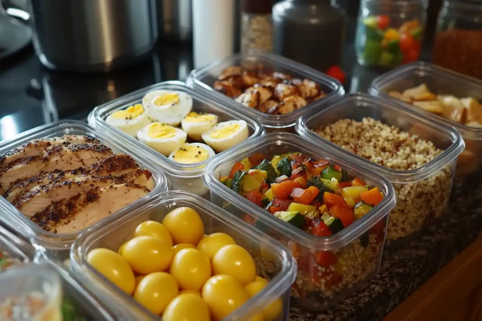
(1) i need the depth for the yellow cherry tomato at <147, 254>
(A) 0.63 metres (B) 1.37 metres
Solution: A
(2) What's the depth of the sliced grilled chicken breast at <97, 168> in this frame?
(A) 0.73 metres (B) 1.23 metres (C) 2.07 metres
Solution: A
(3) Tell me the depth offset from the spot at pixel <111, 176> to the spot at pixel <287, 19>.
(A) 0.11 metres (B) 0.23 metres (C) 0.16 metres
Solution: B
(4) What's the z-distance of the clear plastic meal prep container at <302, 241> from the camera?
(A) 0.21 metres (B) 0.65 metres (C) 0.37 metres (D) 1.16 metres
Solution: B
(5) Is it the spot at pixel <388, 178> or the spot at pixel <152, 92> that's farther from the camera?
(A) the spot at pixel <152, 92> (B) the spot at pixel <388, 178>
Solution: A
